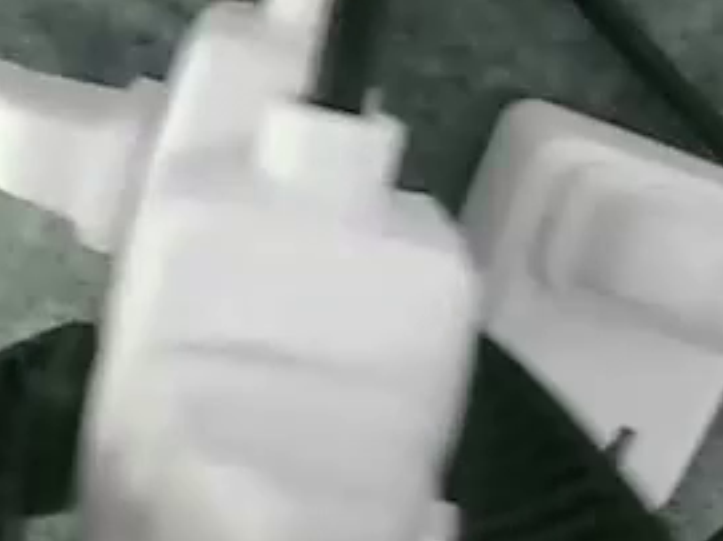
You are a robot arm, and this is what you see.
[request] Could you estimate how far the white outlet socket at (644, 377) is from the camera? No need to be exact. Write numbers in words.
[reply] Thirteen centimetres
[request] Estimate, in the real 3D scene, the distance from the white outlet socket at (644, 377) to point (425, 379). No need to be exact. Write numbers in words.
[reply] Four centimetres
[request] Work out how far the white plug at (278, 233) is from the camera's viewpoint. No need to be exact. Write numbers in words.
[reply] Ten centimetres
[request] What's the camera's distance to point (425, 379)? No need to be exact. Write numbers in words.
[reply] Eleven centimetres
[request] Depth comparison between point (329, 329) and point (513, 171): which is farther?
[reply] Point (513, 171)
